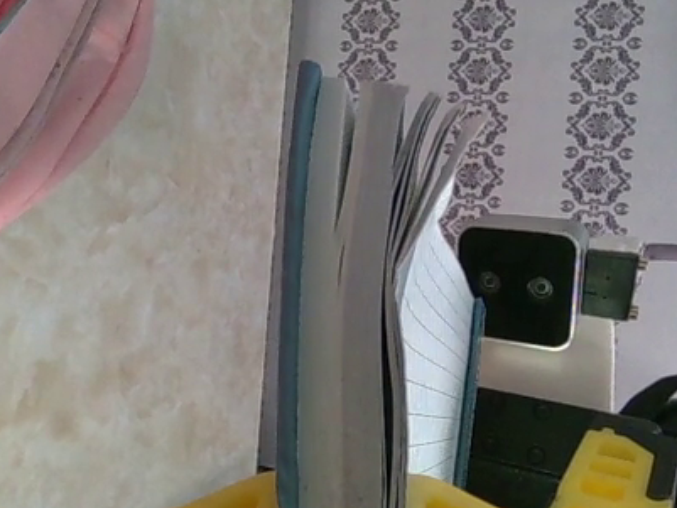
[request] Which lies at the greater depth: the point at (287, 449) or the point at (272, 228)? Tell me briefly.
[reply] The point at (272, 228) is further.
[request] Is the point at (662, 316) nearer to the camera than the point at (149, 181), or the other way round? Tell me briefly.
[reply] The point at (149, 181), by the look of it.
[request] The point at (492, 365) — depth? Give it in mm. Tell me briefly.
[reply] Roughly 247 mm.
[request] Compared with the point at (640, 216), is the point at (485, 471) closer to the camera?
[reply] Yes
